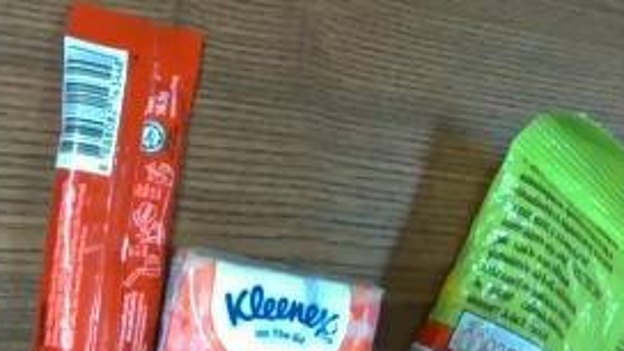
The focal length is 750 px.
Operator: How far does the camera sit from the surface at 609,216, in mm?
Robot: 238
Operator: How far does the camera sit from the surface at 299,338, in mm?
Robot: 180
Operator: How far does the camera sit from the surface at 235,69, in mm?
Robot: 206
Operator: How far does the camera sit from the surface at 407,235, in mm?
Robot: 228
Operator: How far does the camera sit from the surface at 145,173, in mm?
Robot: 188
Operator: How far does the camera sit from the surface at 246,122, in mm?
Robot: 207
